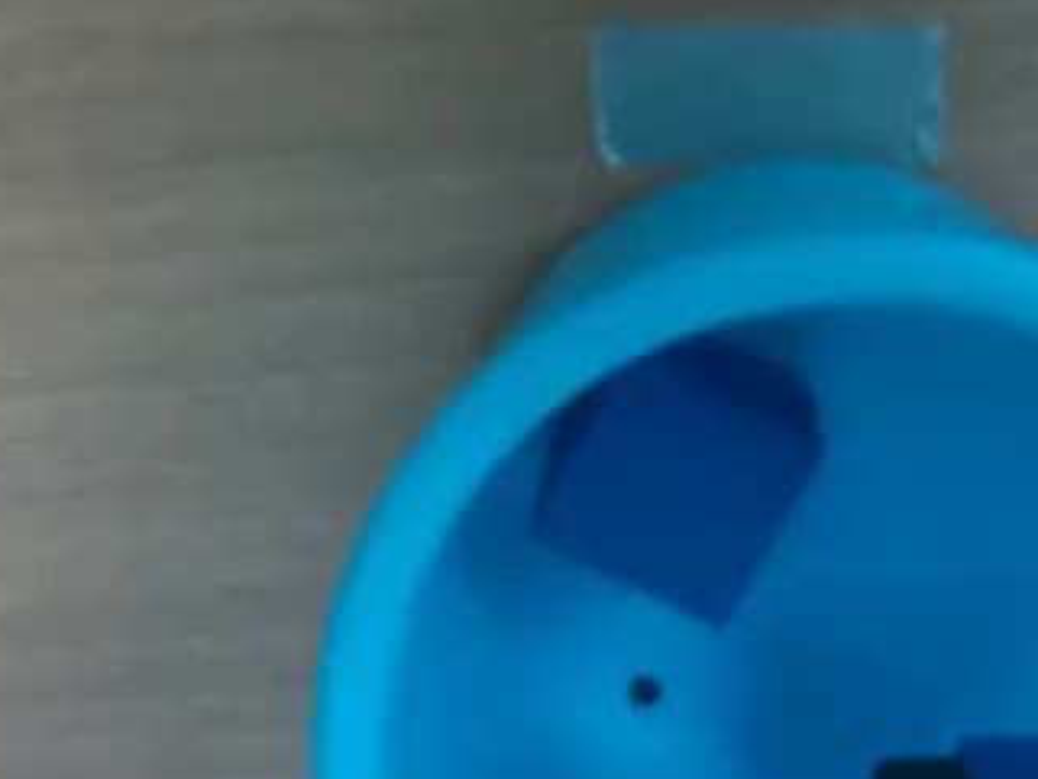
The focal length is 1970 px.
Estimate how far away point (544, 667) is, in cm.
25.2
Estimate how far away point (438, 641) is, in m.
0.21
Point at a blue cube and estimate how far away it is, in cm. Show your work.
Position in the image: (683, 460)
Edges: (618, 581), (735, 347)
Size in the image = sqrt((735 - 618)**2 + (581 - 347)**2) = 262 px
Physical size ~ 3.1 cm
Depth = focal length * physical size / size in the image = 1970 * 3.1 / 262 = 23.3 cm
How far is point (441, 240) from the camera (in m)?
0.25
